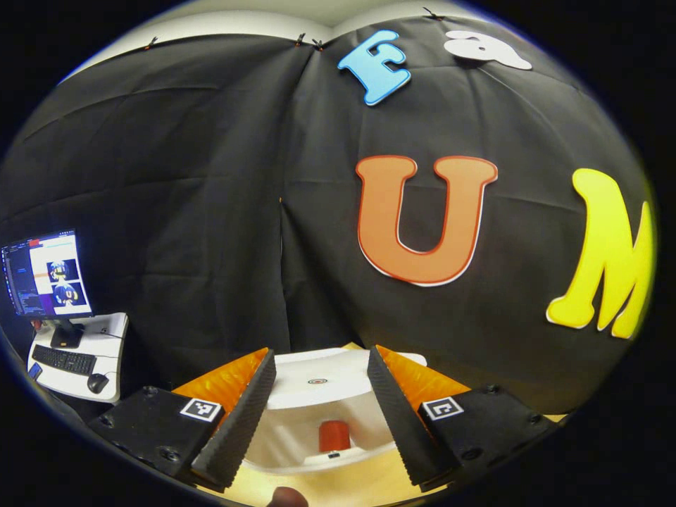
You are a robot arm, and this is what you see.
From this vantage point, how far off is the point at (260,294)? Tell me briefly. Around 69.4 cm.
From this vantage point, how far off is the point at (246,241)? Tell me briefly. Around 63.8 cm.
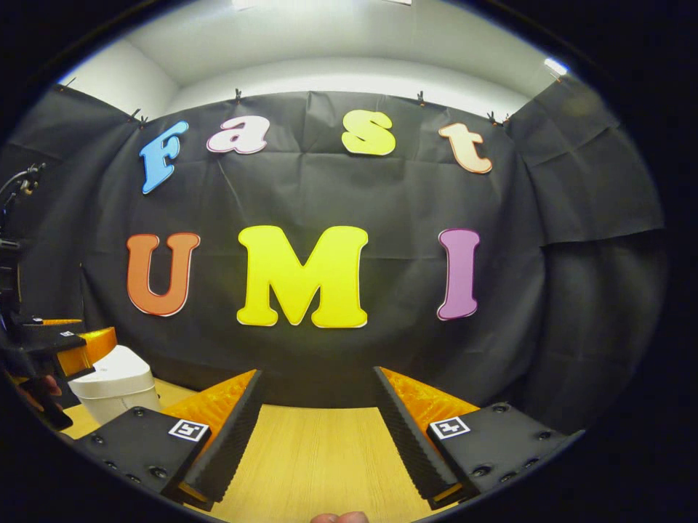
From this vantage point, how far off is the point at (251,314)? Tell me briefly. Around 55.7 cm.
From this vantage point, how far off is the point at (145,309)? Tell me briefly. Around 50.4 cm.
